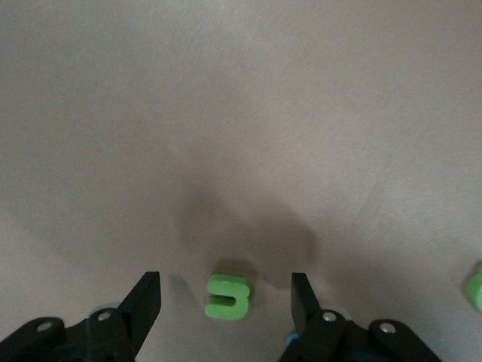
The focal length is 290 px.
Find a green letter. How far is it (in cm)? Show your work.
Pixel: (228, 296)
Edge pixels: (226, 320), (230, 275)
Apparent size = sqrt((230 - 226)**2 + (320 - 275)**2) = 45 px
True size ~ 2.5 cm
Depth = focal length * true size / apparent size = 290 * 2.5 / 45 = 16.1 cm
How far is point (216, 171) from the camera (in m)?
0.157
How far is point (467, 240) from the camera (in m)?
0.153
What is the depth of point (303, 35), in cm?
14.3
